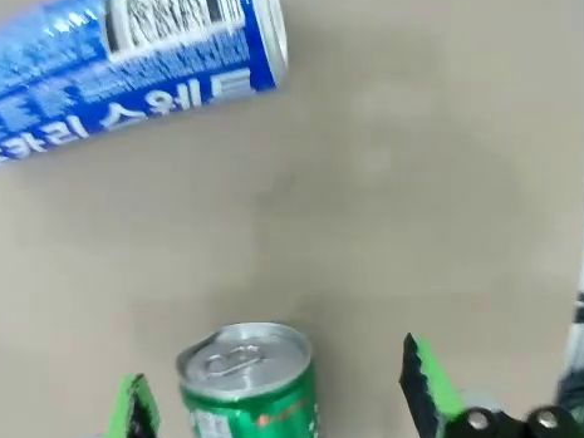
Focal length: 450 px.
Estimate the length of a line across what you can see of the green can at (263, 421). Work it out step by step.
True span ≈ 4.9 cm
Endpoints: (193, 430), (318, 415)
Span in pixels = √((318 - 193)² + (430 - 415)²) = 126 px
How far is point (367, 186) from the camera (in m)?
0.179
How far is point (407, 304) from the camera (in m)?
0.192
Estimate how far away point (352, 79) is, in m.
0.168
